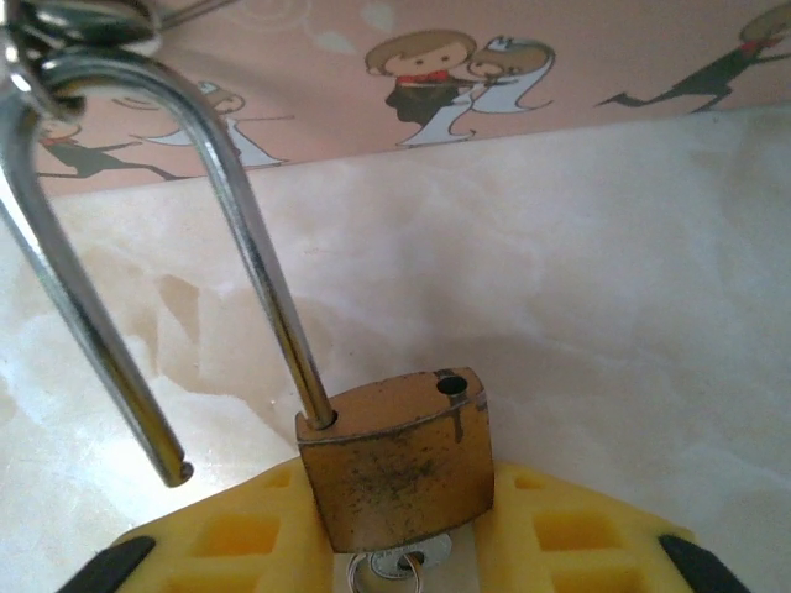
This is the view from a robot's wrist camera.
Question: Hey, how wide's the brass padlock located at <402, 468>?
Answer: I'd put it at 1.1 inches.

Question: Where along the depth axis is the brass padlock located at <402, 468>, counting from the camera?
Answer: About 2.9 inches.

